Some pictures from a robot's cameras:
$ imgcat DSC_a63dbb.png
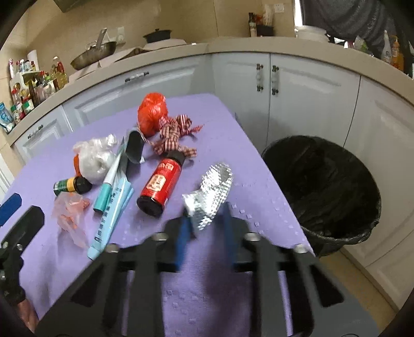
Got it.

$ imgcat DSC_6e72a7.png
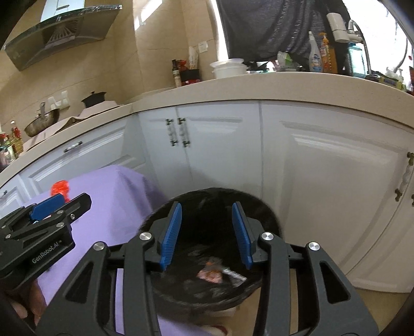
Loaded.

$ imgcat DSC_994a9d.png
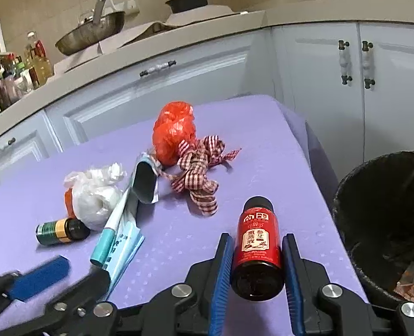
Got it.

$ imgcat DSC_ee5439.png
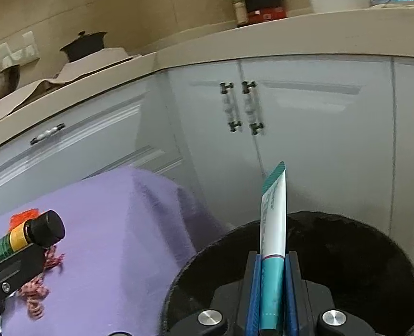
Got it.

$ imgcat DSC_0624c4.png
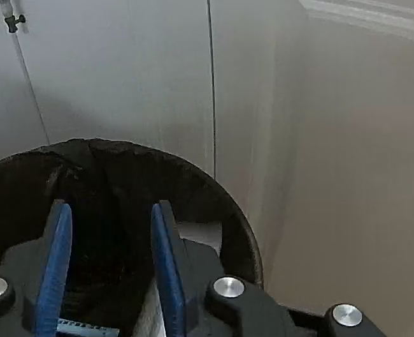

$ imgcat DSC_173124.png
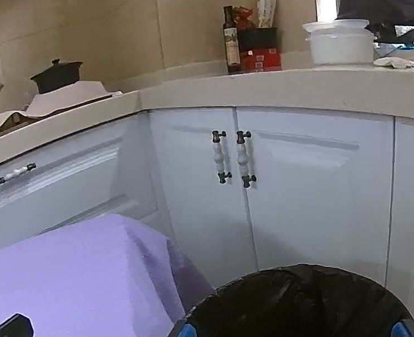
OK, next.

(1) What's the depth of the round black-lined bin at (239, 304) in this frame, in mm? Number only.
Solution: 425
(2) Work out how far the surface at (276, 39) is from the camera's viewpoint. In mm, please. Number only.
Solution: 1223
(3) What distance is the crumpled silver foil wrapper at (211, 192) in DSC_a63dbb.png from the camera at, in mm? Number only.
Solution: 123
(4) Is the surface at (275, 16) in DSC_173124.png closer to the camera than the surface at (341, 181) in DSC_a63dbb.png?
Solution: No
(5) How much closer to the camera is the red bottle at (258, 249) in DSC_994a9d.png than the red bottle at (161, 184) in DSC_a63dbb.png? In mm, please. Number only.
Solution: 21
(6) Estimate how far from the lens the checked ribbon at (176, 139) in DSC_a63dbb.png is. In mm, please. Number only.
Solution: 191
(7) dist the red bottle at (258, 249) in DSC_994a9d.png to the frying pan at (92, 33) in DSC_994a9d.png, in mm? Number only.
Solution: 994
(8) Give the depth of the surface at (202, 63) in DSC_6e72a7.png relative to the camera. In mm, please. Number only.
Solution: 997
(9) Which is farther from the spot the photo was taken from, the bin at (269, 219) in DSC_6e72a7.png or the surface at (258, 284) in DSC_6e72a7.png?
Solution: bin at (269, 219) in DSC_6e72a7.png
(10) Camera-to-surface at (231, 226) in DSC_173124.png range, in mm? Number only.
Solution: 818
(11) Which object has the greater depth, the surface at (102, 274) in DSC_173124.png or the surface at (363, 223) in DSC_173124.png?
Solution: surface at (363, 223) in DSC_173124.png
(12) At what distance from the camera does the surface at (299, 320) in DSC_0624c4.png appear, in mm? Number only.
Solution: 83
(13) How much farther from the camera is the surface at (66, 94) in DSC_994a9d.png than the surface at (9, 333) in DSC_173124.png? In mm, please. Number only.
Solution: 573
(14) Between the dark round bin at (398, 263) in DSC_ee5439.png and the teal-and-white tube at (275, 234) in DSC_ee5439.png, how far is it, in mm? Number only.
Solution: 229
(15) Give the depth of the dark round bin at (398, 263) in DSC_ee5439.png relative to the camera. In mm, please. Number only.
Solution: 252
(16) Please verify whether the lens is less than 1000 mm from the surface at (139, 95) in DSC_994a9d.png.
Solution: Yes
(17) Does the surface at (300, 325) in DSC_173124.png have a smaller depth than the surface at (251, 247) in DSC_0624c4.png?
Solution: No
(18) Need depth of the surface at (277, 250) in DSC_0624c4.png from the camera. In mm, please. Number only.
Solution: 518
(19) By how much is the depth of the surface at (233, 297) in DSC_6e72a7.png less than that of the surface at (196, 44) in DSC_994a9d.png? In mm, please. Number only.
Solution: 621
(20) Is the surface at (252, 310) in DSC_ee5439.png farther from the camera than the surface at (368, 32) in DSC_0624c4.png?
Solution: No
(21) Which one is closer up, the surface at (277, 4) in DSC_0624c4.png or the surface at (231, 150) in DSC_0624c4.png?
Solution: surface at (277, 4) in DSC_0624c4.png
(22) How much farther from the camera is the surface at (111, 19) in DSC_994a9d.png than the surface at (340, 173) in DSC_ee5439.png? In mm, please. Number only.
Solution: 342
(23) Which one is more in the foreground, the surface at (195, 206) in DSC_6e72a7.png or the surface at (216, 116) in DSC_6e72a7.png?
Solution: surface at (195, 206) in DSC_6e72a7.png
